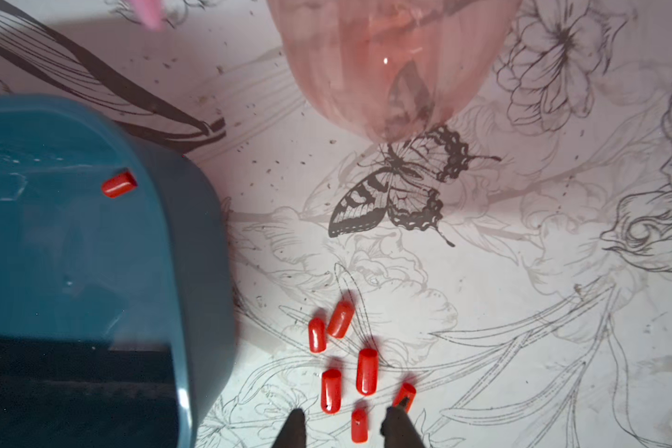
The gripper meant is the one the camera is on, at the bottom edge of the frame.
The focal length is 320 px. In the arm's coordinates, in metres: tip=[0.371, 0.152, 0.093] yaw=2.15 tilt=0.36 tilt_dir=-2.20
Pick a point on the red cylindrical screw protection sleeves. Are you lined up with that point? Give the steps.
Red cylindrical screw protection sleeves: at (366, 371)
Spot straight below the gripper: (368, 323)
Offset right in the picture ≈ 0.000 m
Offset up in the picture ≈ -0.022 m
Picture right, in the arm's axes = (cos(yaw), sin(yaw)) = (cos(2.15), sin(2.15)) = (-0.547, 0.837)
Picture up, in the arm's axes = (-sin(yaw), cos(yaw)) = (-0.837, -0.547)
Move = offset right × picture right + offset up × picture up = 0.000 × (-0.547, 0.837) + (-0.022) × (-0.837, -0.547) = (0.018, 0.012) m
Target = tip + move = (0.371, 0.152) + (0.018, 0.012) = (0.389, 0.164) m
Distance to move = √(0.018² + 0.012²) = 0.022 m
Lined up (within 0.02 m)? 0.022 ≥ 0.02, so no
